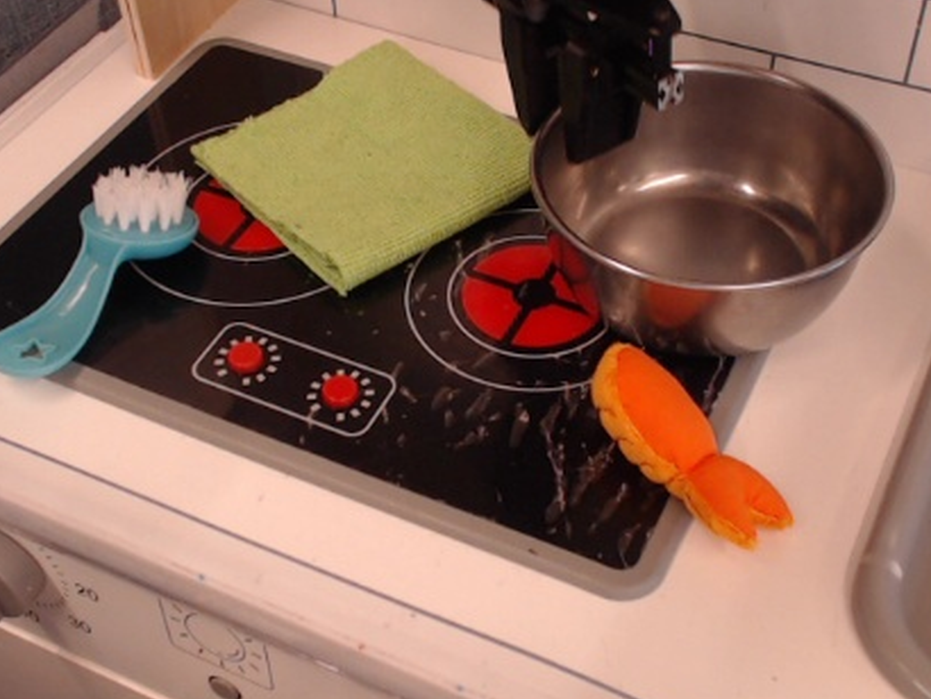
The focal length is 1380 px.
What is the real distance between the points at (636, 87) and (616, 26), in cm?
2.1
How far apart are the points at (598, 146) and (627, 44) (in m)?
0.04
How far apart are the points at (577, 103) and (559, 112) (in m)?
0.04
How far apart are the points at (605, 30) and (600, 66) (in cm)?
1.2
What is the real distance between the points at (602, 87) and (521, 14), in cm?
4.1
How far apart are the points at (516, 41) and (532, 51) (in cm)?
0.7
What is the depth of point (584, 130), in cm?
46.5
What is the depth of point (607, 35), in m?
0.44
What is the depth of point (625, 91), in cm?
47.3
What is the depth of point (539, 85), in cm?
49.0
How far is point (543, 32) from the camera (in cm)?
47.7
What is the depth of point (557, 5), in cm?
47.2
